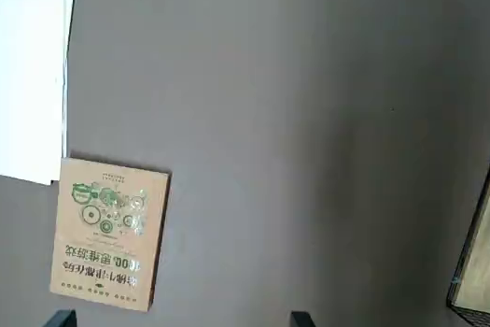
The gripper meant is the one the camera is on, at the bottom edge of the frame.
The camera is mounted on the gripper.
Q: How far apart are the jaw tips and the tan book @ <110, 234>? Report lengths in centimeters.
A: Approximately 44.8 centimeters.
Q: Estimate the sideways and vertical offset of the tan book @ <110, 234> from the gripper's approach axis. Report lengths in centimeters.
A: Left: 15.0 centimeters and down: 6.0 centimeters.
